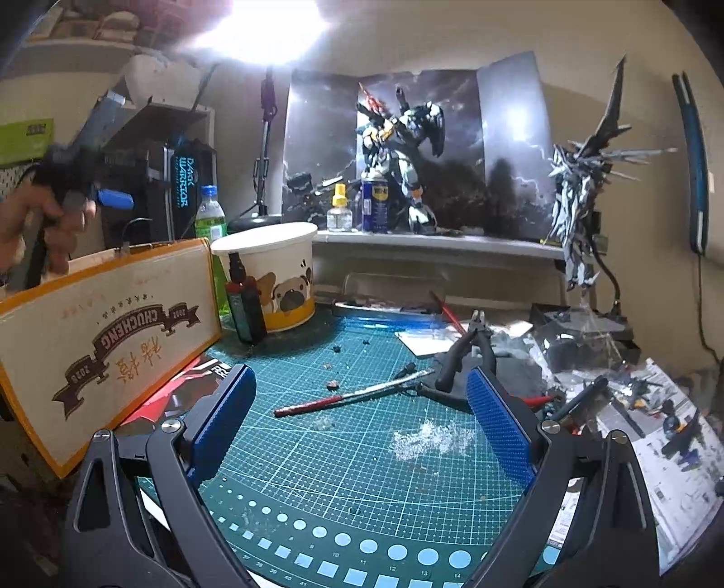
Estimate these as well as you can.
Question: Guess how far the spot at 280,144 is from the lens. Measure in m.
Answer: 0.553

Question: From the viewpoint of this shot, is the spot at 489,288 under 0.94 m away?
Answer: yep

